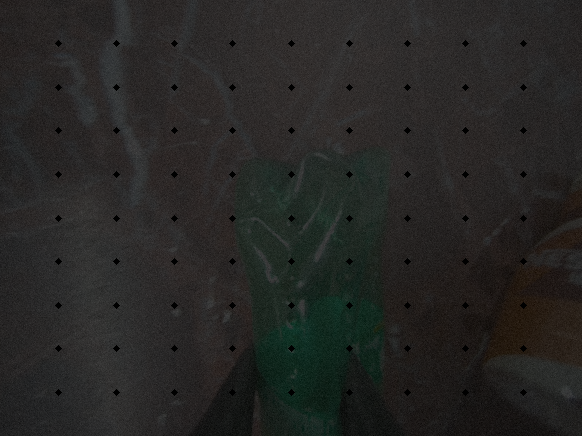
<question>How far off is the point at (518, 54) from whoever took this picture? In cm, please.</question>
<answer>18.5cm</answer>
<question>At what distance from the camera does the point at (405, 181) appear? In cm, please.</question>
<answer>16.0cm</answer>
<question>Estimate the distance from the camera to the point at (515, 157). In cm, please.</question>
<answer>17.8cm</answer>
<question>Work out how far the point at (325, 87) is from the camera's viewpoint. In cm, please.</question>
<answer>15.4cm</answer>
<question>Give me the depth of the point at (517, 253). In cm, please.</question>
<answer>17.2cm</answer>
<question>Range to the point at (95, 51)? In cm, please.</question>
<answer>13.1cm</answer>
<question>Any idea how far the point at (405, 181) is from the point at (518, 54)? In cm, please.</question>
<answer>13.8cm</answer>
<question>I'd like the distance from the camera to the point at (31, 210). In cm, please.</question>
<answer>12.1cm</answer>
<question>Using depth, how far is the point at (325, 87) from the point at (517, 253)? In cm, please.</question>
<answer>17.3cm</answer>
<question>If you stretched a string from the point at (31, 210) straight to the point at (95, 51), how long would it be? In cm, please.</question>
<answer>8.3cm</answer>
